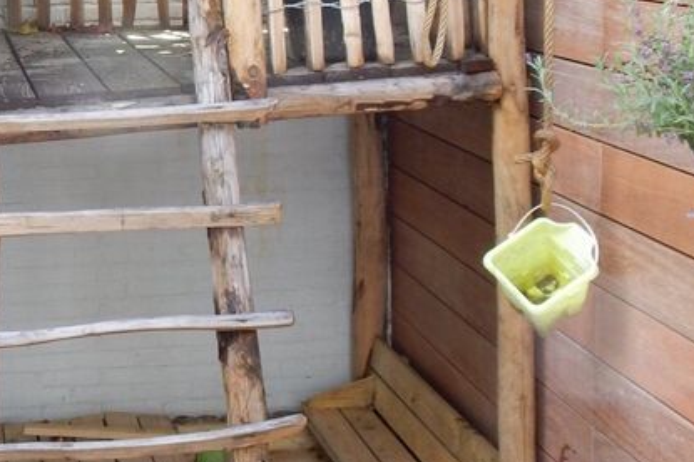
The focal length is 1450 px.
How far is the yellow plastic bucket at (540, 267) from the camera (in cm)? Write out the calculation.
Edges: (508, 303), (592, 230)
Actual size ≈ 22.4 cm
Apparent size = √((592 − 508)² + (303 − 230)²) = 111 px
Depth = focal length × actual size / apparent size = 1450 × 22.4 / 111 = 292.6 cm
